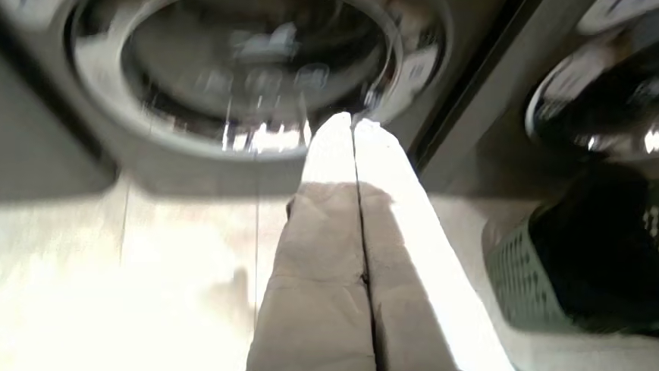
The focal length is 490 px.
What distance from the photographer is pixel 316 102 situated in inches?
33.59

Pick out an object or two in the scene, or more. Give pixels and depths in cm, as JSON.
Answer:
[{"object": "green laundry basket", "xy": [529, 282], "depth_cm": 103.5}, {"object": "floor", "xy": [49, 300], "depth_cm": 115.3}]

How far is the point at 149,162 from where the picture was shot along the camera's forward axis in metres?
1.015

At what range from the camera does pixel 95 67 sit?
2.254 ft

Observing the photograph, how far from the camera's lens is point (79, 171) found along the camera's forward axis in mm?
1098

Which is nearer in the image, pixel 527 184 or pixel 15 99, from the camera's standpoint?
pixel 15 99

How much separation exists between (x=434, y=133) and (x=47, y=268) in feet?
3.194

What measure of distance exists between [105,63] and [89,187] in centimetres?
60.5

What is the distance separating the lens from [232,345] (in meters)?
1.158

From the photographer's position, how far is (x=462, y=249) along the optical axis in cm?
128.9

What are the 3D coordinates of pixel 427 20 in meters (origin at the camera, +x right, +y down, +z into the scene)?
(0.131, -0.222, 0.666)

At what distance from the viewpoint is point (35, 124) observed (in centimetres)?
87.2

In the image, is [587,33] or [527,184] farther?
[527,184]

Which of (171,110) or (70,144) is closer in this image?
(171,110)

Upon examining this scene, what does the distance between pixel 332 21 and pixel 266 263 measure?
2.368 feet

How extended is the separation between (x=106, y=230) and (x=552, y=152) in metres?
1.049

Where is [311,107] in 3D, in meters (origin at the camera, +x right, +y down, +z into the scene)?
(-0.033, -0.138, 0.869)

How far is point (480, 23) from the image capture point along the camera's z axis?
69.2 centimetres
